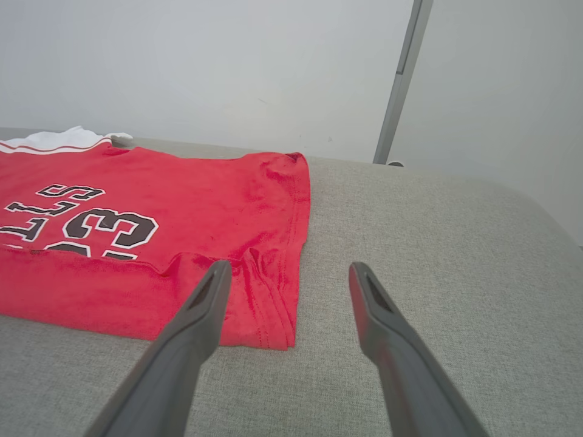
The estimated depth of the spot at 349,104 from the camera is 64 centimeters.
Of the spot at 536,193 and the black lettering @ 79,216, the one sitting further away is the spot at 536,193.
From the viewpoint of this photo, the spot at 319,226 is 31 centimeters away.
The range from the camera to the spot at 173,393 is 6 centimeters.
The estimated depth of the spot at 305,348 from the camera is 21 centimeters.
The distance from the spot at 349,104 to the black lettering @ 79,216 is 54 centimeters.
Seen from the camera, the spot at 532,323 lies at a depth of 25 centimeters.
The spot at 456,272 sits 29 centimeters from the camera.
